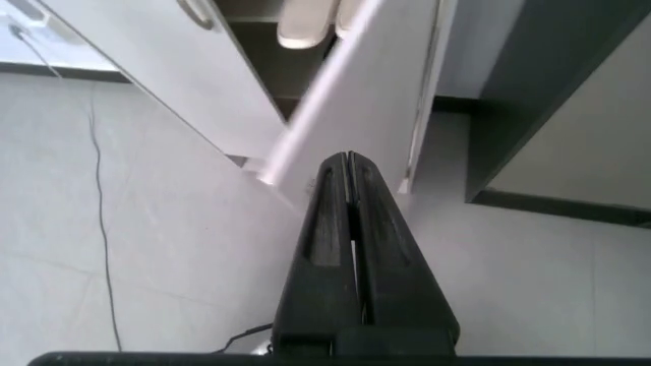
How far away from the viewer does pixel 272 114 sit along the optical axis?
0.609 metres

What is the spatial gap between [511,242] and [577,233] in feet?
0.582

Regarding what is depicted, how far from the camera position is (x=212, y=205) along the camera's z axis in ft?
3.879

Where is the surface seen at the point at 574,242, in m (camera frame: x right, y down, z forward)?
(0.705, 0.178, 0.917)

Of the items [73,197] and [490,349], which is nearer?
[490,349]

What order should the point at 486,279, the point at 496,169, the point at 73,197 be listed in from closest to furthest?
the point at 496,169, the point at 486,279, the point at 73,197

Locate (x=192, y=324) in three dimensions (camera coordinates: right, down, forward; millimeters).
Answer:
(-439, 492, 1110)

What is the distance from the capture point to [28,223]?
1366mm

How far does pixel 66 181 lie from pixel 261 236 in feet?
2.999

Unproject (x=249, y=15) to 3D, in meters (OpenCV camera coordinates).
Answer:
(-0.122, -0.273, 0.551)

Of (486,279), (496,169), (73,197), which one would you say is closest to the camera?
(496,169)

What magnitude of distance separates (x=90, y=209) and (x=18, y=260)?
0.367 meters

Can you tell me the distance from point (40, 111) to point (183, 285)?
1.098m

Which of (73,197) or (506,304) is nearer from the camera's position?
(506,304)

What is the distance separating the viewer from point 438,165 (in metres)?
1.026

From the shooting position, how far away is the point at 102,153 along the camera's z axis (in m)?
1.356

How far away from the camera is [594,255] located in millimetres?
899

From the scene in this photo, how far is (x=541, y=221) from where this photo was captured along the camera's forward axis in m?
0.947

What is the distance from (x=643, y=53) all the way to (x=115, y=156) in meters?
1.537

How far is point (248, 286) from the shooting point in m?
1.100

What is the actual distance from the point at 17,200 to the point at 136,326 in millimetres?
817

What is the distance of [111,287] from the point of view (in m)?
1.218
